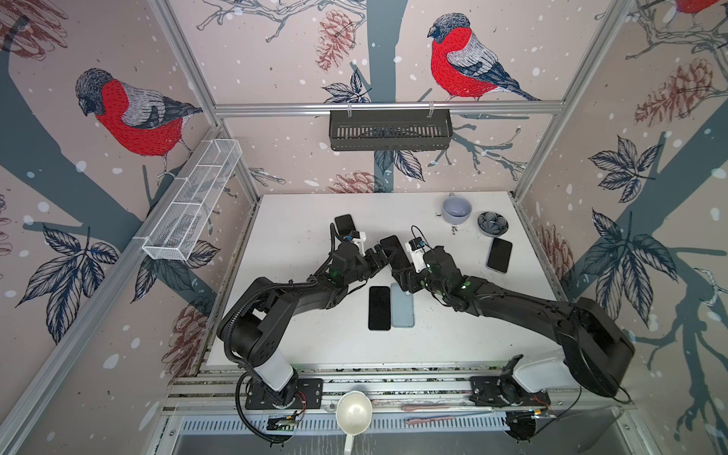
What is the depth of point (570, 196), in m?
0.946
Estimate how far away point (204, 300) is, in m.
0.921
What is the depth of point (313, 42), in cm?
83.7
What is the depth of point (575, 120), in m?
0.950
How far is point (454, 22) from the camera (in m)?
0.809
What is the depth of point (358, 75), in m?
0.917
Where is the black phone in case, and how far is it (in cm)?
(380, 311), 88.6 cm
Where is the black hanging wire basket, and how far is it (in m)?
(360, 130), 1.104 m
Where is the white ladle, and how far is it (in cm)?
(354, 409), 71.3 cm
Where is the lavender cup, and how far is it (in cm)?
(456, 210), 115.3 cm
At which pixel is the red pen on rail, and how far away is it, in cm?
(415, 421), 68.7 cm
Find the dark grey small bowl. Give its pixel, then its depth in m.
(490, 223), 1.114 m
